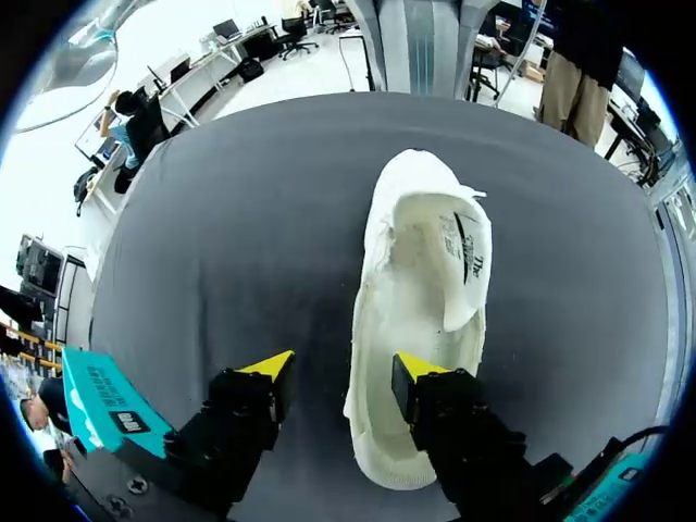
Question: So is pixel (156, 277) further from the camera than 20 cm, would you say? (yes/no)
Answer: yes

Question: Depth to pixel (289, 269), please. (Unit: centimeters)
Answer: approx. 24.9 cm

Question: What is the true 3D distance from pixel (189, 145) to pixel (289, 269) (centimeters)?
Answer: approx. 49.5 cm

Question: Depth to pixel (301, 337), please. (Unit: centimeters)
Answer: approx. 22.0 cm

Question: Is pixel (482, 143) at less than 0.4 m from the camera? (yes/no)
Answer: yes

